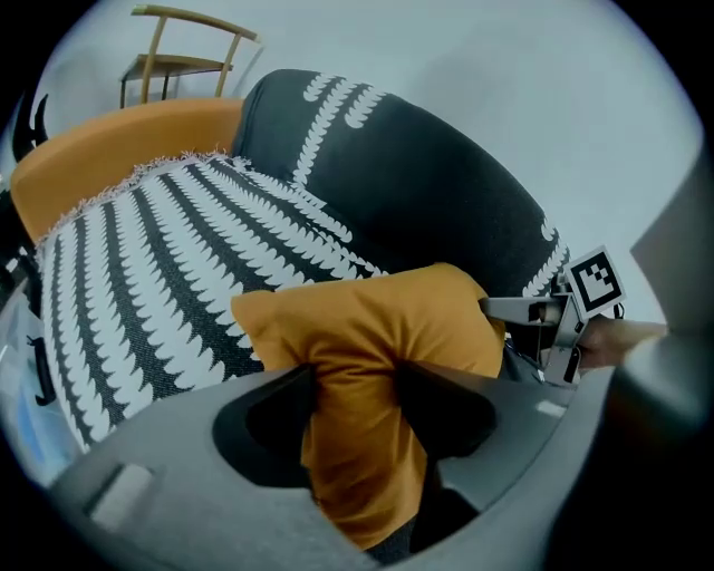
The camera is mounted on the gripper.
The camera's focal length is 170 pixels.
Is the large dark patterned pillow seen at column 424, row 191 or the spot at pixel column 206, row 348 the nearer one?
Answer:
The spot at pixel column 206, row 348
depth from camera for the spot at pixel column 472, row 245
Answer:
297 millimetres
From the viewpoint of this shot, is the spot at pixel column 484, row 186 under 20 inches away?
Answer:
Yes
